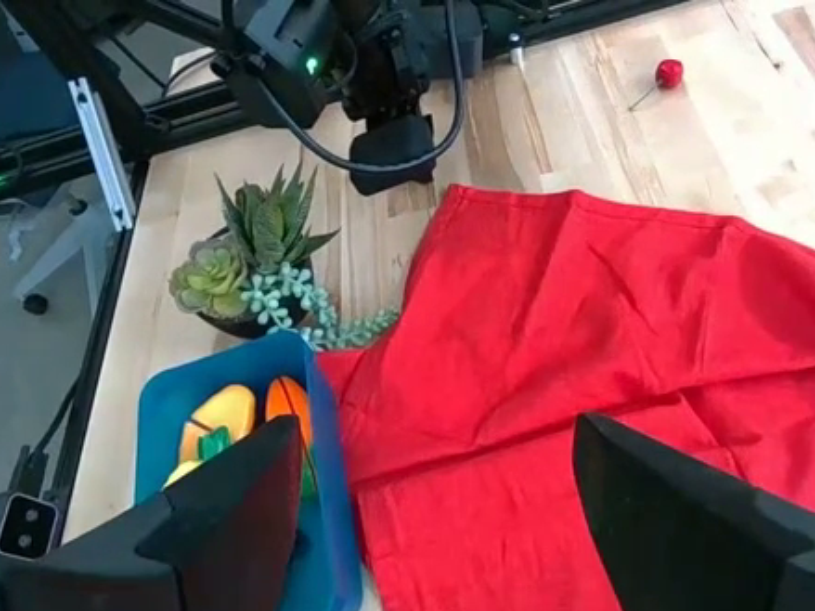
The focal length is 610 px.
**Please estimate the fingertips' distance from the red cloth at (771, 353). Measure in cm. Roughly is fine. Reply in plain English.**
I'd put it at 34 cm.

